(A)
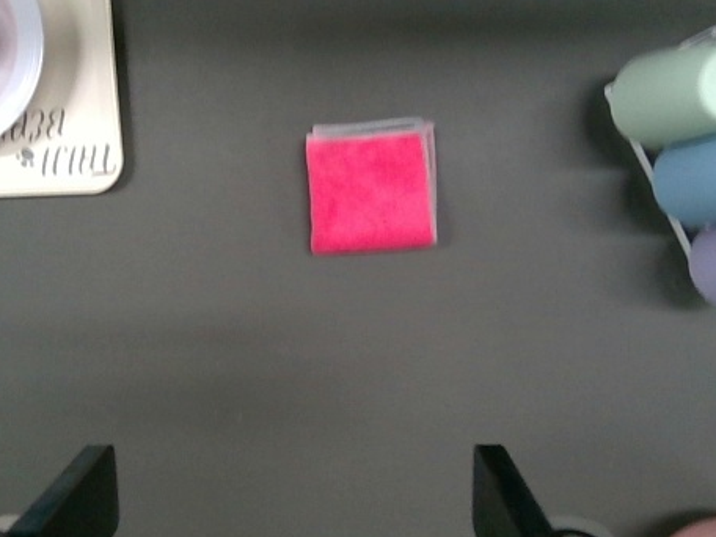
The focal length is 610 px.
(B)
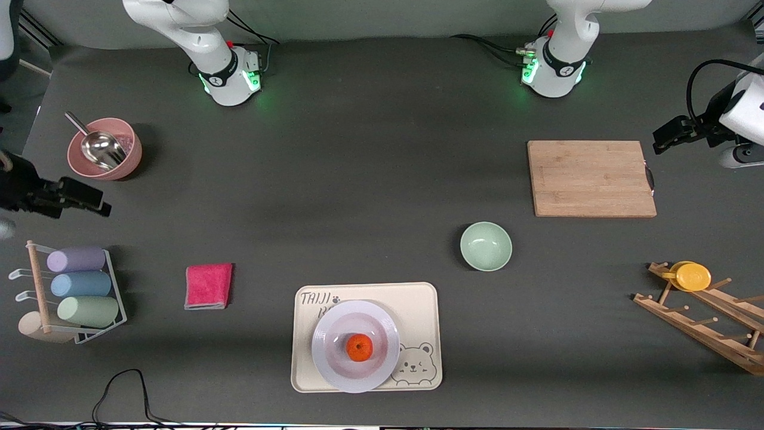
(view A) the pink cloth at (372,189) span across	0.119 m
